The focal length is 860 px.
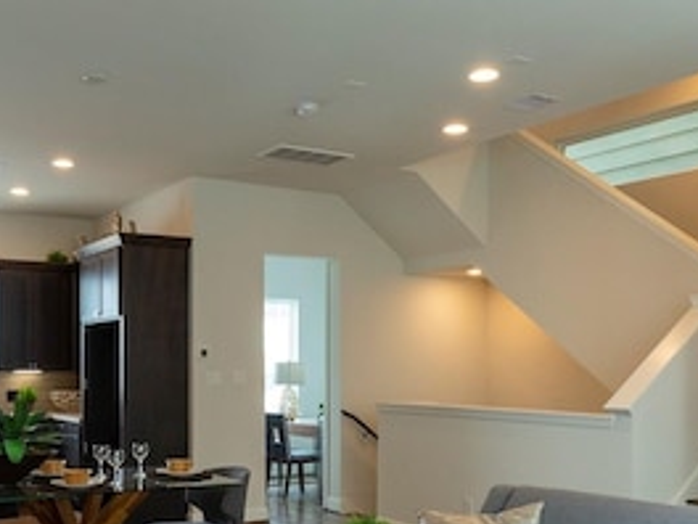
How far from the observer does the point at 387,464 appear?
23.2ft

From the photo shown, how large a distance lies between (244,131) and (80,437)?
325 centimetres

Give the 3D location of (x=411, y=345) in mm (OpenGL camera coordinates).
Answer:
(586, -853, -8595)

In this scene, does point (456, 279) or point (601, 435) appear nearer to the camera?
point (601, 435)

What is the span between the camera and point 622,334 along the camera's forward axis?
266 inches

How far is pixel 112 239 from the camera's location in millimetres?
7150

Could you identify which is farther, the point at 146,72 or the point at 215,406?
the point at 215,406

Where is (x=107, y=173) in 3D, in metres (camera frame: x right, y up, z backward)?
(-2.07, 0.73, -7.23)

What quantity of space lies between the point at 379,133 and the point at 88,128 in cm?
204

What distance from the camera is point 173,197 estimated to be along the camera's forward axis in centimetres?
772

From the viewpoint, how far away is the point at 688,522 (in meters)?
3.02

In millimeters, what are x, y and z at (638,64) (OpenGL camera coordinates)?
(1553, 1042, -5127)

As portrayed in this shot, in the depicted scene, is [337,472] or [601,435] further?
[337,472]

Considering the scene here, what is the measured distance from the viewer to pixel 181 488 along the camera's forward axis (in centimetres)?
423

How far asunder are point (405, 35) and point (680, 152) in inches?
158

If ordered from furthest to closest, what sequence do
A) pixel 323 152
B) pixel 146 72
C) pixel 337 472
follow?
pixel 337 472
pixel 323 152
pixel 146 72

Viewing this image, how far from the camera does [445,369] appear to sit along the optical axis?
886cm

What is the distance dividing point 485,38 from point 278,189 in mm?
3562

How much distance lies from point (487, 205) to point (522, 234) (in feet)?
1.44

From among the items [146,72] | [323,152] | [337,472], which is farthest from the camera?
[337,472]

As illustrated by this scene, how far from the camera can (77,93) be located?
17.1 ft

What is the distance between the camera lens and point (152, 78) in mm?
4998

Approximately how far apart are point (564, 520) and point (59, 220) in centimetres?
719
